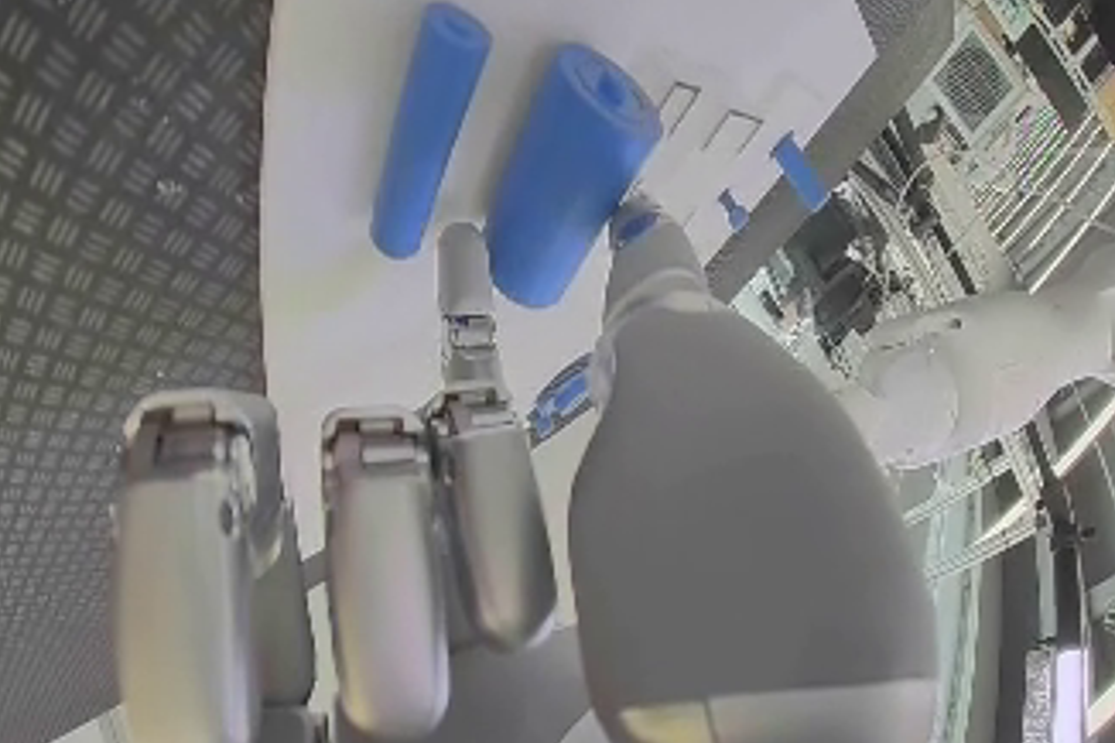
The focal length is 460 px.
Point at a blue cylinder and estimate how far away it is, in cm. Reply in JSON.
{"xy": [449, 49], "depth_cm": 7.8}
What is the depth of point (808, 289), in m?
1.587
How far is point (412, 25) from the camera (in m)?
0.083
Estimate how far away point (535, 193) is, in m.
0.120
